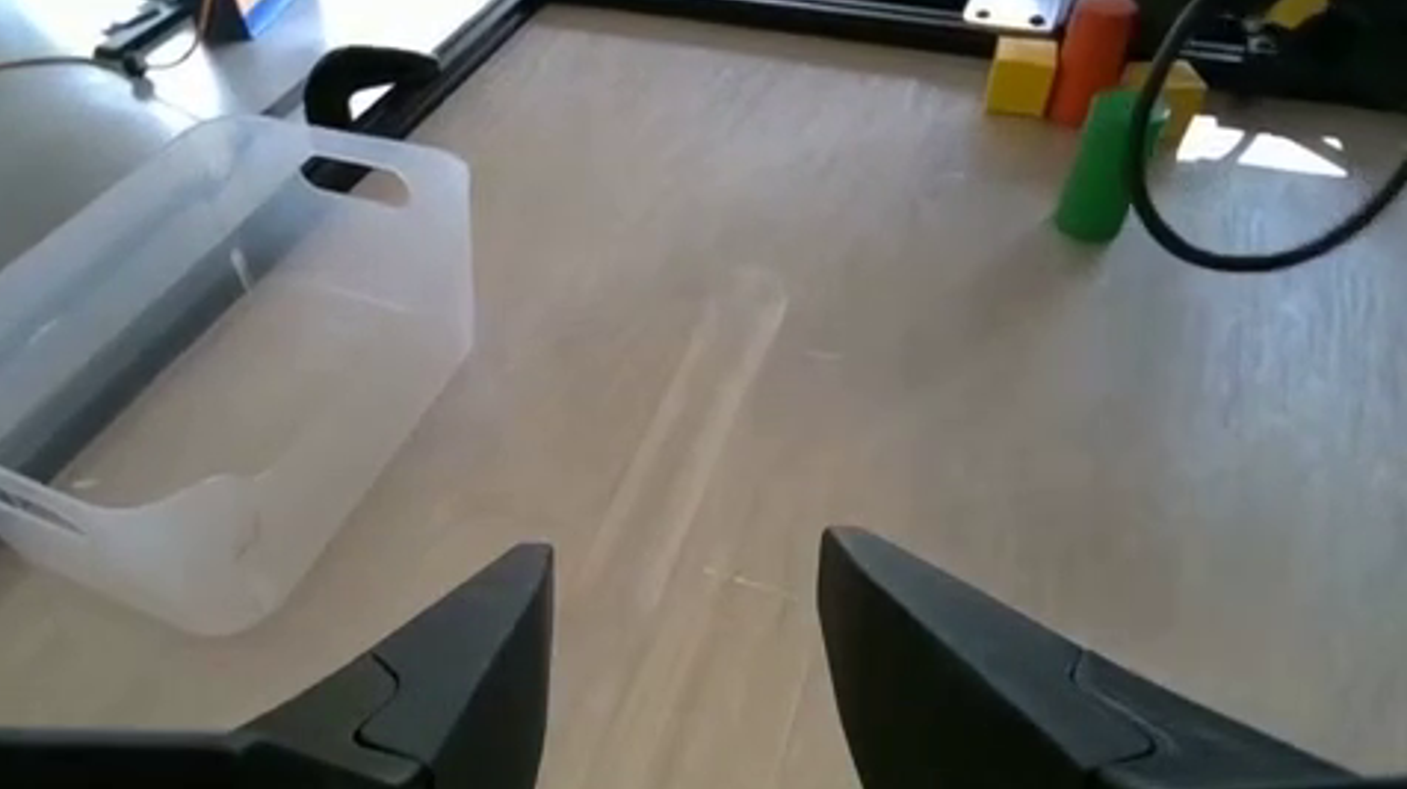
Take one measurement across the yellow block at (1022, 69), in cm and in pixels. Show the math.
Physical size ~ 3.8 cm
Edges: (1017, 113), (1026, 40)
Size in pixels = sqrt((1026 - 1017)**2 + (113 - 40)**2) = 74 px
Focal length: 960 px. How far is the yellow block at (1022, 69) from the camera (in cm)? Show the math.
Depth = focal length * physical size / size in pixels = 960 * 3.8 / 74 = 49.3 cm
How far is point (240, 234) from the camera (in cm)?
44.9
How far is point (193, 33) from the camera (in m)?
2.65
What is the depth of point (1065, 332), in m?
0.41
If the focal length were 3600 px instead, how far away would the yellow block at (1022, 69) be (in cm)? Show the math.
Depth = focal length * physical size / size in pixels = 3600 * 3.8 / 74 = 184.9 cm
